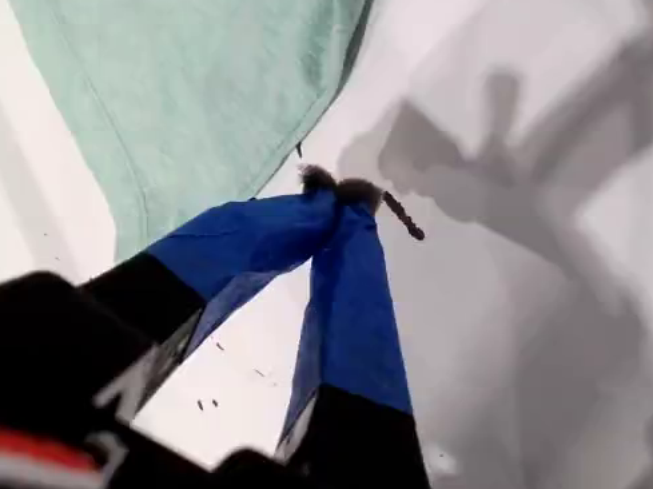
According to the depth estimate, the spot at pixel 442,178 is 15 cm from the camera.
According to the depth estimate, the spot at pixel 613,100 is 12 cm from the camera.
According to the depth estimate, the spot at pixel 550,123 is 13 cm from the camera.
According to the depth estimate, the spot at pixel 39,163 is 30 cm from the camera.
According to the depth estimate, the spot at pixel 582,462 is 15 cm from the camera.
